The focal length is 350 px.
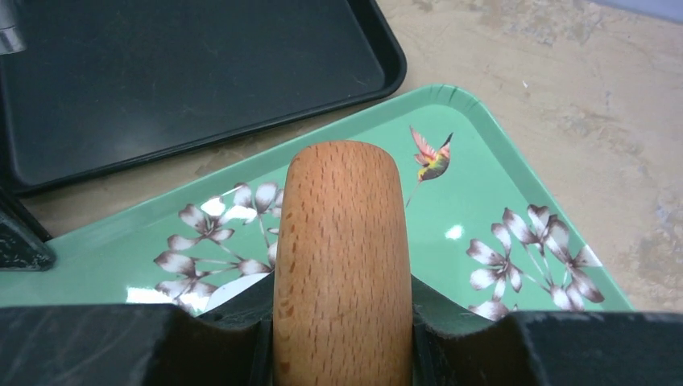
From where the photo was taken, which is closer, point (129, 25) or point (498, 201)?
point (498, 201)

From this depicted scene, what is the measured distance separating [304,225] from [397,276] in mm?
26

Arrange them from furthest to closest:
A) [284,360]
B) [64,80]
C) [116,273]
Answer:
[64,80] → [116,273] → [284,360]

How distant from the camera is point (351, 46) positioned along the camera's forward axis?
1.108 feet

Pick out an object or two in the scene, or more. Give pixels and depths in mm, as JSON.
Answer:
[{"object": "wooden rolling pin", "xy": [343, 241], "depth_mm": 82}]

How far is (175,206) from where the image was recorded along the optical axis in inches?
10.37

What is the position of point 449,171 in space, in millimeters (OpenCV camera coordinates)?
(87, -23, 301)

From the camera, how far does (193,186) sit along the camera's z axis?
10.44 inches

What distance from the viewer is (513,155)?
0.30 metres

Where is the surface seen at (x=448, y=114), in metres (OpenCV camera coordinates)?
(0.092, -0.077, 0.320)

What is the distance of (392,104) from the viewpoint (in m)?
0.30

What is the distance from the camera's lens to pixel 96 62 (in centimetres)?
30.1

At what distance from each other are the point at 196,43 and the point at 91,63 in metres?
0.09

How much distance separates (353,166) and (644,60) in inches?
17.93

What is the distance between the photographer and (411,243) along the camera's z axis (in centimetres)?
27.5

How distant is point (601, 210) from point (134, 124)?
0.41 meters

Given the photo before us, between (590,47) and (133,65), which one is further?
(590,47)

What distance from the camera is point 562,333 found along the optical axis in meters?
0.03
